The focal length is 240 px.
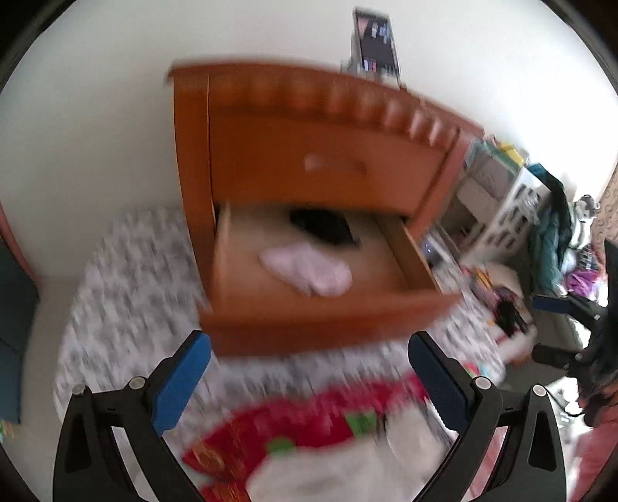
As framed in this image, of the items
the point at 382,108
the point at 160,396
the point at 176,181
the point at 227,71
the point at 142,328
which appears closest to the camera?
the point at 160,396

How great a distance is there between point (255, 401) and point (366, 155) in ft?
1.54

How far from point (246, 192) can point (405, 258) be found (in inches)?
12.58

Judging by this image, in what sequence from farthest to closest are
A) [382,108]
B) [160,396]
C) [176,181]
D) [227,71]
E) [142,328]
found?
[176,181], [142,328], [382,108], [227,71], [160,396]

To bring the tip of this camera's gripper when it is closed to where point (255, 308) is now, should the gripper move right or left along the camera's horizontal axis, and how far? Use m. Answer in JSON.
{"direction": "left", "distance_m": 0.054}

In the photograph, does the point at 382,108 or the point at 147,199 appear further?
the point at 147,199

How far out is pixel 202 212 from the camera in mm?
338

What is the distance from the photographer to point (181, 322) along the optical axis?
1.518 feet

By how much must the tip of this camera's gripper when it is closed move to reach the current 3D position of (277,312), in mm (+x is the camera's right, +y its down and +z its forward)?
(-32, 14, 110)

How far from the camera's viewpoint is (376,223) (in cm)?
54.0

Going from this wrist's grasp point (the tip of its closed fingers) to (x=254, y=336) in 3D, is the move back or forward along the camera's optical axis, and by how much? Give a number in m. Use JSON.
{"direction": "forward", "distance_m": 0.135}

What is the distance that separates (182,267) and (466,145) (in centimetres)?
68.3

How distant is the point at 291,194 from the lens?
355mm

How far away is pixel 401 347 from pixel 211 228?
1.615 ft

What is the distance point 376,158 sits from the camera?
1.065ft

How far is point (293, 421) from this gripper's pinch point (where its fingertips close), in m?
0.18

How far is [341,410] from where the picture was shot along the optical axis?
25.6 cm

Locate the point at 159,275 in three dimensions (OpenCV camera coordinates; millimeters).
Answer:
(-381, 28, 524)

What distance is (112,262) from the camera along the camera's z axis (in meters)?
0.51

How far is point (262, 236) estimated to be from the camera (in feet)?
1.45

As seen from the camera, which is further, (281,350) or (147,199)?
(147,199)

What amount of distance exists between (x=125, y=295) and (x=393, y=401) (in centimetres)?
61.6

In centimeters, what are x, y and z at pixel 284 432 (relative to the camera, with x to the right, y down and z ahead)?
(-2.7, 18.7, 21.7)

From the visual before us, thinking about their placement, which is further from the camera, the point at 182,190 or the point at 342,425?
the point at 182,190

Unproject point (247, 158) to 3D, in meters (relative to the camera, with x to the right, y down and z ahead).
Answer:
(-0.083, -0.145, 0.293)

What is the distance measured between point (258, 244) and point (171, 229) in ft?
1.29

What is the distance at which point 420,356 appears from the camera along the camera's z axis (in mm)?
95
